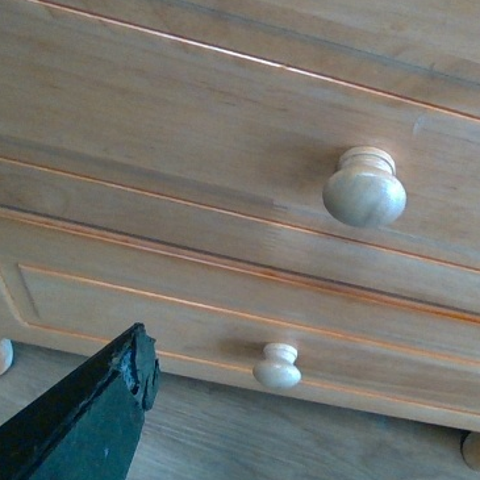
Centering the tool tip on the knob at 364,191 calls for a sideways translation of 7 millimeters right.
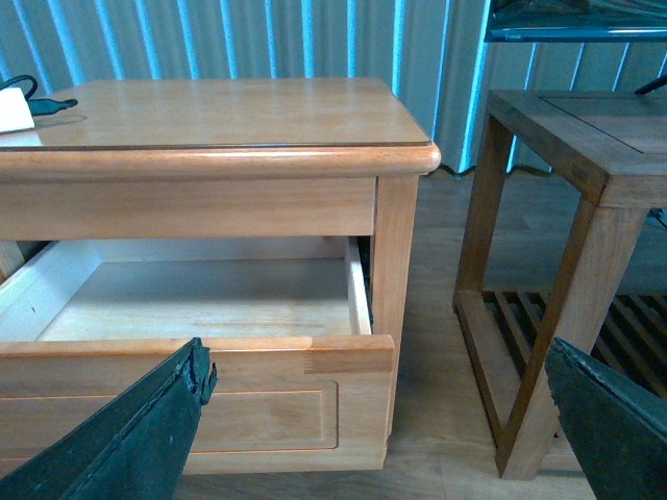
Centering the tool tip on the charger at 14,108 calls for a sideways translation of 302 millimeters left.
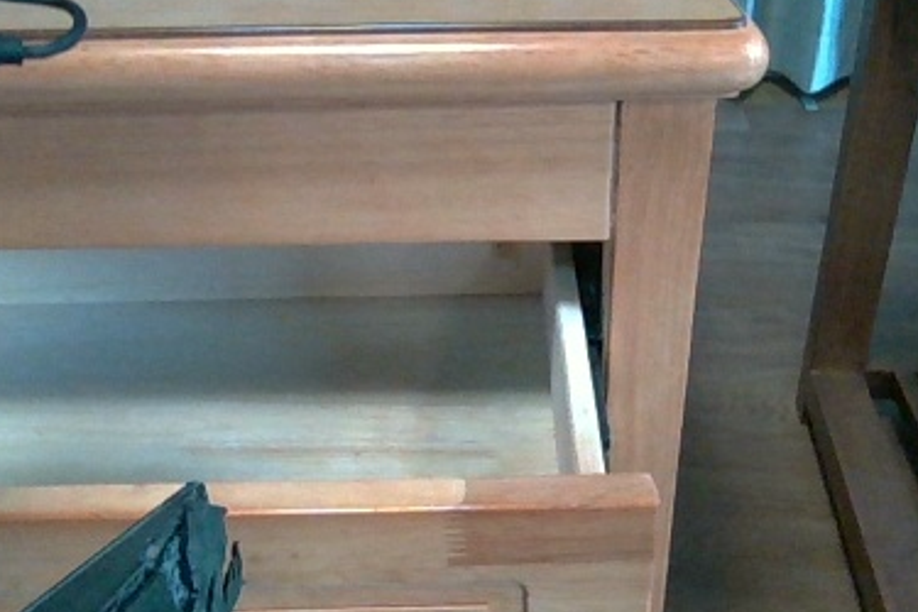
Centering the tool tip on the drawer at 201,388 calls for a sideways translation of 173 millimeters left.
